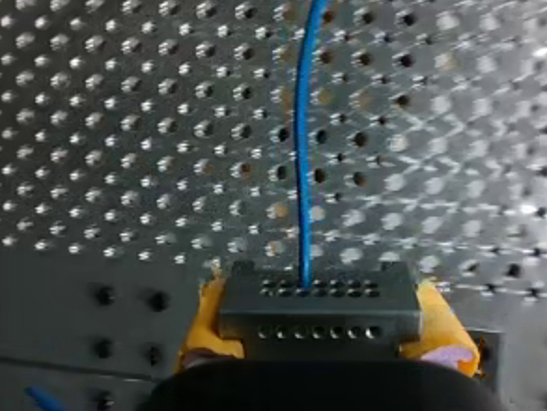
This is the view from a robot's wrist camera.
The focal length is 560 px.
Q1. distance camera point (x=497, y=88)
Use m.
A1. Maybe 0.267 m.

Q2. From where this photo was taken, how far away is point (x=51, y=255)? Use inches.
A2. 12.6 in or so.

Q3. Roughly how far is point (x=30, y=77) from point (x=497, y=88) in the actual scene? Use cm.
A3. roughly 24.3 cm

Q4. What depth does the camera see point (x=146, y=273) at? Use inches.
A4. About 12.2 in from the camera.

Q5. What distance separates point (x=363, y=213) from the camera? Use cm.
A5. Depth: 28.3 cm.

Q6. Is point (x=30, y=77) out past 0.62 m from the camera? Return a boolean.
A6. False

